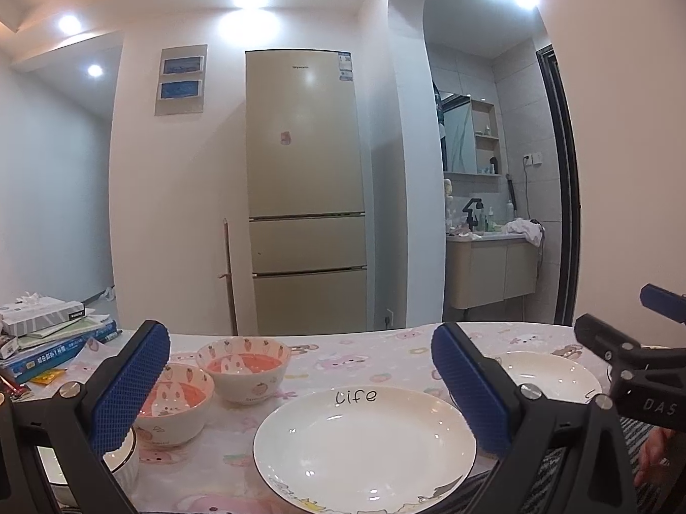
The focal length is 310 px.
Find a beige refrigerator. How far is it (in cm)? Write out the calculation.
Position in the image: (303, 163)
Opposite edges: (248, 193), (362, 189)
Apparent size = √((362 - 248)² + (193 - 189)²) = 114 px
Real size ≈ 51.2 cm
Depth = focal length × real size / apparent size = 310 × 51.2 / 114 = 139.2 cm
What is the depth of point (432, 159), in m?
1.521
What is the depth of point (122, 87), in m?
1.698
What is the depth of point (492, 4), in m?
1.361
